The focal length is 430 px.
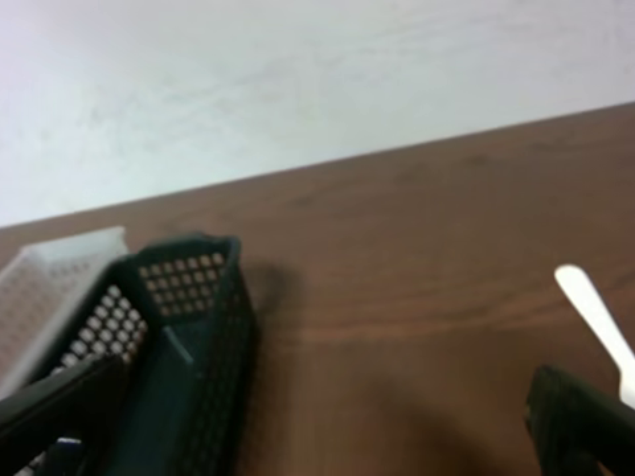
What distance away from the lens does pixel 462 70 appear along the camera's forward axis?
1.724ft

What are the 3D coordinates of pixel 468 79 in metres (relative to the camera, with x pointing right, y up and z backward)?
(0.190, 0.198, -0.531)

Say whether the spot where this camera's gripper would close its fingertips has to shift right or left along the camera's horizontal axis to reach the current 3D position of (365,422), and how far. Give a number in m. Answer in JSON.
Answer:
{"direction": "right", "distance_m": 0.031}

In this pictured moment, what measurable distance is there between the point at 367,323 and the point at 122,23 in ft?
1.589

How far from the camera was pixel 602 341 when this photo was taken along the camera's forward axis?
0.927ft

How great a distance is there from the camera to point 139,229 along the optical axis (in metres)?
0.615

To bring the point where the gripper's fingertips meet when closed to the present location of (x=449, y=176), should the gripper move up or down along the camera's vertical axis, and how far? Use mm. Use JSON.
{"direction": "up", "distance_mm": 107}

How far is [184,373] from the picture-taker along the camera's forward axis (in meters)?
0.361

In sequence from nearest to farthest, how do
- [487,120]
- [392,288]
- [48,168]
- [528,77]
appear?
[392,288] < [528,77] < [487,120] < [48,168]

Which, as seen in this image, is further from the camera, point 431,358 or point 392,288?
point 392,288

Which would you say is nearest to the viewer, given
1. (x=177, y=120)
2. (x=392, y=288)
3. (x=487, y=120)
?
(x=392, y=288)

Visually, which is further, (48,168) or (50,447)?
(48,168)

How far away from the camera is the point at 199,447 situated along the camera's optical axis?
25.4cm

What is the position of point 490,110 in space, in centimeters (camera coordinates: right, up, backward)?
(22.4, 16.6, -55.1)

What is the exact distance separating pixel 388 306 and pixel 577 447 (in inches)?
11.25

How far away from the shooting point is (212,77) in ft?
1.868

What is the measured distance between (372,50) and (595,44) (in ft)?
0.856

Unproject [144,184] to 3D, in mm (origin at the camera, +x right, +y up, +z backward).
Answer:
(-276, 86, -689)

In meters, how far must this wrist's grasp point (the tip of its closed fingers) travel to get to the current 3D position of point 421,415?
0.211

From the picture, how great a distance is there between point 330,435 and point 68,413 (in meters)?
0.236

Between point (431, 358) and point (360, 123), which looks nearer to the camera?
point (431, 358)

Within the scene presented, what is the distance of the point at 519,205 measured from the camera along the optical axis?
1.394 feet

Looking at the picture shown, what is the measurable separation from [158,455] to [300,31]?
469 millimetres

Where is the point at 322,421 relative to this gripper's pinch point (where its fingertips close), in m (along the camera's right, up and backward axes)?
(0.002, -0.092, -0.200)

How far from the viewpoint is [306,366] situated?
1.101ft

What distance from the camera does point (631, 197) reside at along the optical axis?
0.388 m

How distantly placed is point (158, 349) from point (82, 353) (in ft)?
0.253
